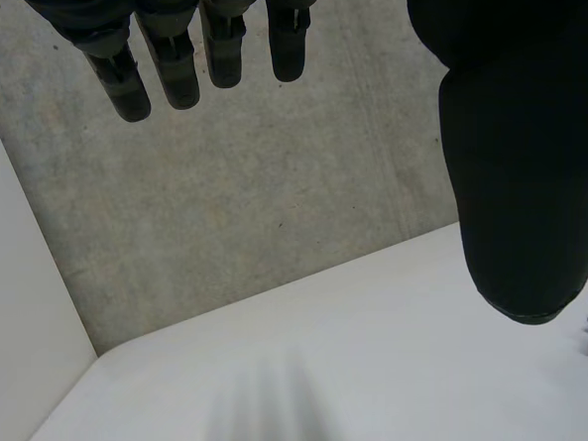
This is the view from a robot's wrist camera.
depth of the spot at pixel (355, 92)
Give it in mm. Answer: Somewhere near 652 millimeters.
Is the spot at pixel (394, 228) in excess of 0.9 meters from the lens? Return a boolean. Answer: false
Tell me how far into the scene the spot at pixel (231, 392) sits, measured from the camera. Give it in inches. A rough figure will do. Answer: Its depth is about 15 inches.
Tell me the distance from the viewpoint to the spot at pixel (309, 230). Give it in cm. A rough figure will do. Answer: Roughly 67 centimeters.
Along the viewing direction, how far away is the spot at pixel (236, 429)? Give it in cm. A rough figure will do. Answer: 32 centimeters or so.
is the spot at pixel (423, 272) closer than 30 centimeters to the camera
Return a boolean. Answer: false
